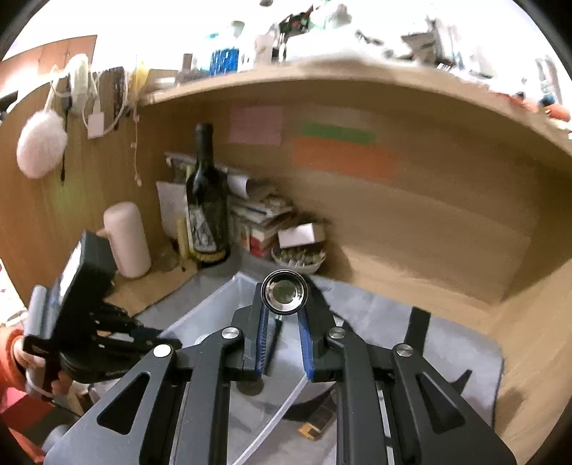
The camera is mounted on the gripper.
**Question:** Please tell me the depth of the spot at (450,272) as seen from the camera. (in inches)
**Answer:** 13.1 inches

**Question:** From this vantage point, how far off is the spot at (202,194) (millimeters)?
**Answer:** 348 millimeters

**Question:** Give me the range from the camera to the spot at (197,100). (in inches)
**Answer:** 13.1 inches

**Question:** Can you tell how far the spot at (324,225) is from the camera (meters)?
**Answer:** 0.457 meters

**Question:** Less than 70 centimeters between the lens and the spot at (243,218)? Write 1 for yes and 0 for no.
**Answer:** 1

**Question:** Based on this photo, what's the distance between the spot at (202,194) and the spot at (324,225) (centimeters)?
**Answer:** 25.3 centimeters

